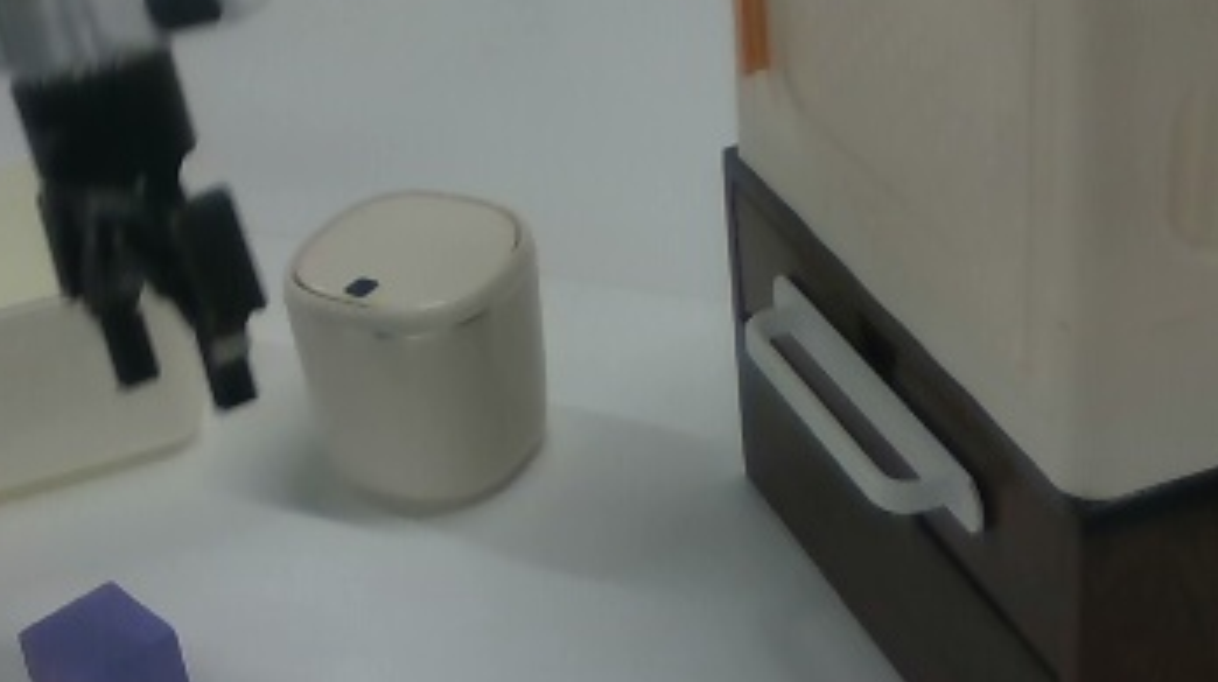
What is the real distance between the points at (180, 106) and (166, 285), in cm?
8.1
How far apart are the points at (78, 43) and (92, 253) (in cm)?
11.2
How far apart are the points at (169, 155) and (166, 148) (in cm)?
0.4
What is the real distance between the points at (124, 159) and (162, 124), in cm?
2.4
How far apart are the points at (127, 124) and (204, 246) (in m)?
0.065
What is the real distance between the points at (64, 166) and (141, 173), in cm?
3.4
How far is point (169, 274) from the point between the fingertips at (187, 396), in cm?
7.0
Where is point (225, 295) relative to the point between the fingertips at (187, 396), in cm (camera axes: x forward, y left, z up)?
-5.2, -2.4, 4.6
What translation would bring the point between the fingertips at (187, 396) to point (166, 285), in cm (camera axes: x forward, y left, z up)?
-5.9, 0.2, 5.0
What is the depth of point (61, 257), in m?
1.027
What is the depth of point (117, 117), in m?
0.927
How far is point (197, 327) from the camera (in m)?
0.942
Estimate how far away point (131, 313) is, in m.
1.032
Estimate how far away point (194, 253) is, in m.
0.919
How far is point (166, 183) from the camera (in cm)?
94.4
